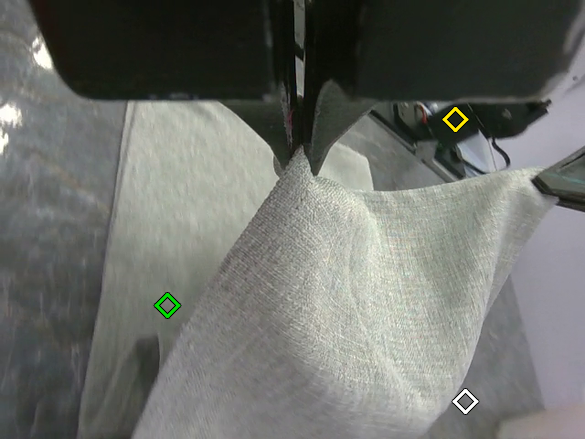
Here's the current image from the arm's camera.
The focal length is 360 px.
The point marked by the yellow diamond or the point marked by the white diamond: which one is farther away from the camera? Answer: From the camera's viewpoint, the farther of the point marked by the yellow diamond and the point marked by the white diamond is the point marked by the yellow diamond.
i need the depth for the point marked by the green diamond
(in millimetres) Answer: In this image, the depth of the point marked by the green diamond is roughly 204 mm.
